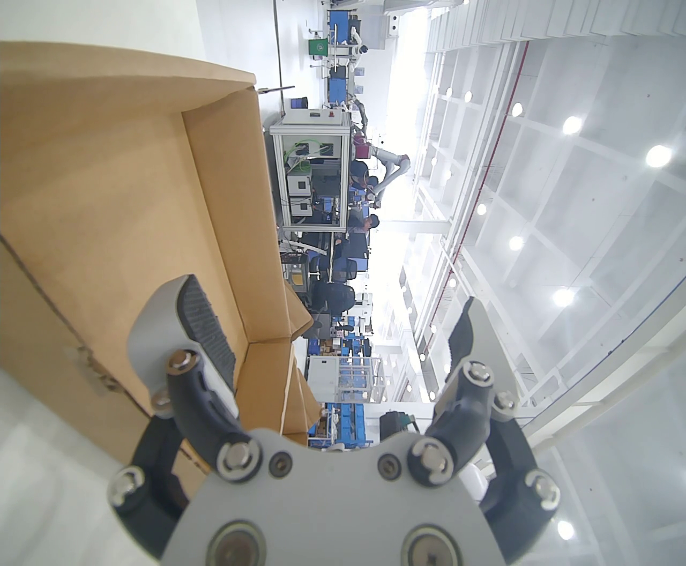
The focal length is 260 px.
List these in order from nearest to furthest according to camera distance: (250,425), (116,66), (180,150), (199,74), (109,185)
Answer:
(116,66), (199,74), (109,185), (180,150), (250,425)

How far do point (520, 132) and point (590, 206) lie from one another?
127.7 cm

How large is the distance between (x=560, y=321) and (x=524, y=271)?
708mm

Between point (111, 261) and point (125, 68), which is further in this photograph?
point (111, 261)

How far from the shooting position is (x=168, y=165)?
0.192 meters

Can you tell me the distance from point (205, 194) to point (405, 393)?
19.178 ft

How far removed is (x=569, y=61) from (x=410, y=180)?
9.789 feet

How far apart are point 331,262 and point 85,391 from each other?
10.819 feet

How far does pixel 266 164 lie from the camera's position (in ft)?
0.811

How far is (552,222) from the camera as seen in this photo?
246.9 centimetres

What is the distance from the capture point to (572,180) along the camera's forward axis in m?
2.215

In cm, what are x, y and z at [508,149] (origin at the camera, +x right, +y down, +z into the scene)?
(217.0, -169.5, 306.3)

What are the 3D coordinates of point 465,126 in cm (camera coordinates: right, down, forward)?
(197.3, -240.5, 373.2)

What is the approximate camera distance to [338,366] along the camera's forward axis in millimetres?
6327

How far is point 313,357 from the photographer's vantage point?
654.7 centimetres

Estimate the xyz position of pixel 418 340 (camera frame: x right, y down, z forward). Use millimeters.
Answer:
(1679, 1062, 5061)

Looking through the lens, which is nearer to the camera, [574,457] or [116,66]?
[116,66]

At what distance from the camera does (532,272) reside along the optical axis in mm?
2754

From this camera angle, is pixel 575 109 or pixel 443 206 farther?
pixel 443 206

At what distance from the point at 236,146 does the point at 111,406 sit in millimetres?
221

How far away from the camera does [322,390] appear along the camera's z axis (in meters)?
6.202

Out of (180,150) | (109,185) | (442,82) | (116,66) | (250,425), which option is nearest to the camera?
(116,66)

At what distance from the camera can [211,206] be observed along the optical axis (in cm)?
25.5
